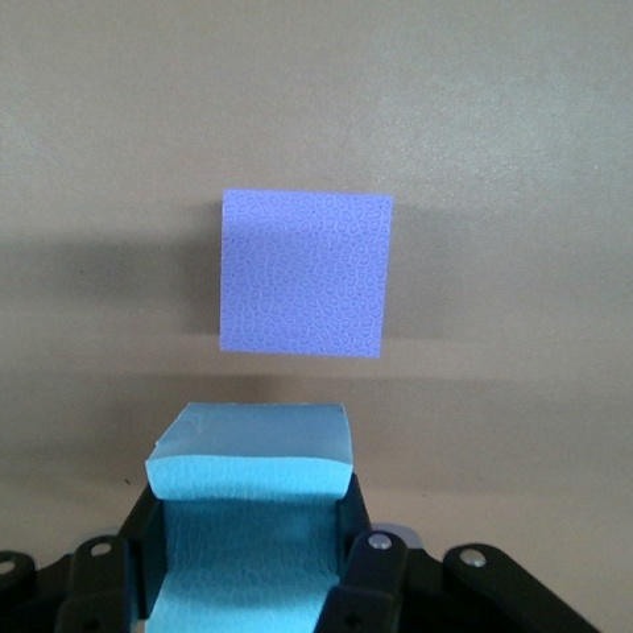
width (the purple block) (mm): 57
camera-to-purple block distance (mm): 178
